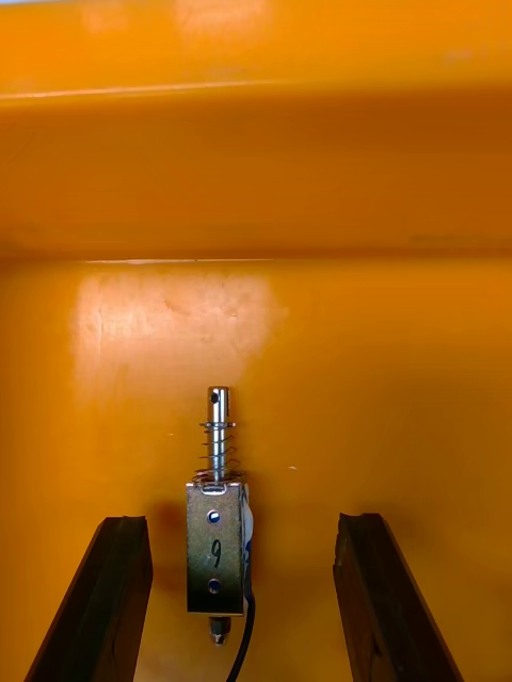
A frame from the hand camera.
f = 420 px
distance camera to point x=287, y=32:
5.2 cm
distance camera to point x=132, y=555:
8.7 cm
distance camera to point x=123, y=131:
6.0 cm
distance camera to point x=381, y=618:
7.1 cm
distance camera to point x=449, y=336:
11.2 cm
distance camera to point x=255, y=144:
6.3 cm
